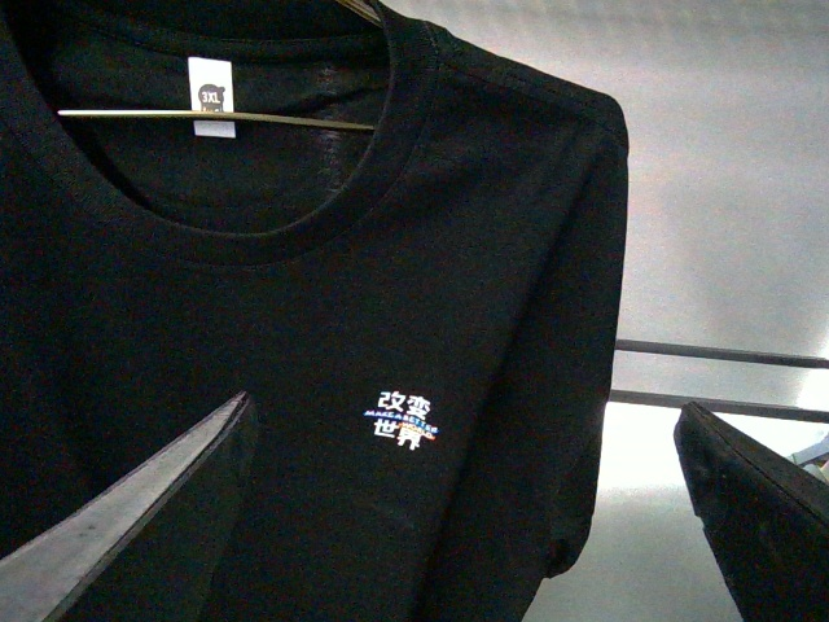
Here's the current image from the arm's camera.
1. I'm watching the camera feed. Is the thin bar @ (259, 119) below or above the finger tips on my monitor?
Above.
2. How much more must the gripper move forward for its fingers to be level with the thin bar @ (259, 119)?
16.6 cm.
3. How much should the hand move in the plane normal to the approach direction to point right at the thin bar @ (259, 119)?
7.9 cm left / 2.8 cm up.
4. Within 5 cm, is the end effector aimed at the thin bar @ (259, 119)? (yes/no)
No.
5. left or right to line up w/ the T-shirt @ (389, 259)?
Left.
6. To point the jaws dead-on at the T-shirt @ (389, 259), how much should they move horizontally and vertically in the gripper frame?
2.2 cm left / 3.4 cm down.
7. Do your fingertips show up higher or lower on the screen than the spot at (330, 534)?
Higher.
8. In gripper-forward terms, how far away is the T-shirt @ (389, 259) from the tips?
15.3 cm.
